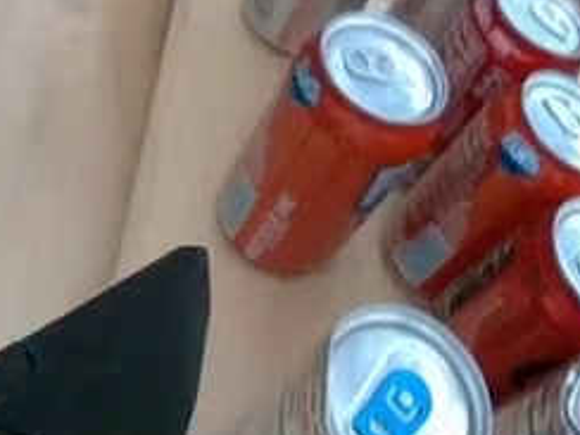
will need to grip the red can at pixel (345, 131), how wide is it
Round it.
6 cm

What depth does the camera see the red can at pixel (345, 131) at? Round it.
29 cm

